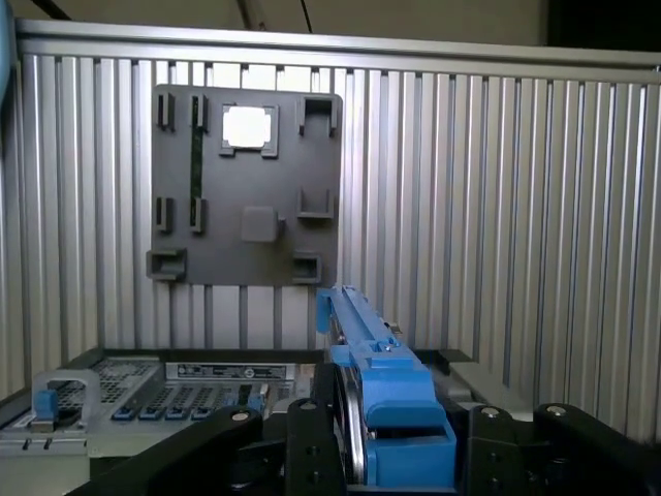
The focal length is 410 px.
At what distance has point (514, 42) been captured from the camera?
1326 mm

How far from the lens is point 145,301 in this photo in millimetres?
450

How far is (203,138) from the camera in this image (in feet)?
1.462

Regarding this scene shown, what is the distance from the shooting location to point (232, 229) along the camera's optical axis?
450 millimetres

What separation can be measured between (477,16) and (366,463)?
1.545 meters

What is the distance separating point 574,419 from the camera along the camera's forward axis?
110mm

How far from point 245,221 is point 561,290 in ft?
1.291

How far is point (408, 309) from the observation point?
476 millimetres

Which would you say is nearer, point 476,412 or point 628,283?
point 476,412

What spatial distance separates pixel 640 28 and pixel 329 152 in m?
1.433

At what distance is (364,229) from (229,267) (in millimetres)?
157

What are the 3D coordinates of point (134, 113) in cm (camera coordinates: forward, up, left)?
(45.1, 15.6, 21.7)

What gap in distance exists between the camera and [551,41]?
1302mm

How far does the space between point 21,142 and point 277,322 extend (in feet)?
1.119

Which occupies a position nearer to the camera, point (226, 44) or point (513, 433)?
point (513, 433)

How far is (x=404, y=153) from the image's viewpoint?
1.563 ft

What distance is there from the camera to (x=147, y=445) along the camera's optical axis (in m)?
0.294

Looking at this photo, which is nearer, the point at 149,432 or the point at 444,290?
the point at 149,432

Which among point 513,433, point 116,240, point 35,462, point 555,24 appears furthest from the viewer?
point 555,24

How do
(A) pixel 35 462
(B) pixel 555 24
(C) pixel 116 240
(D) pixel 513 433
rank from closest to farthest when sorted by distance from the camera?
(D) pixel 513 433 → (A) pixel 35 462 → (C) pixel 116 240 → (B) pixel 555 24

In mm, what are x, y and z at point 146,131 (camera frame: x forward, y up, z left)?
(451, 135, 204)

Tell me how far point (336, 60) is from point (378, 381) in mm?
423

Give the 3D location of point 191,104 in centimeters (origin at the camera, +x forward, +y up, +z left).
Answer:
(43.1, 15.8, 14.7)
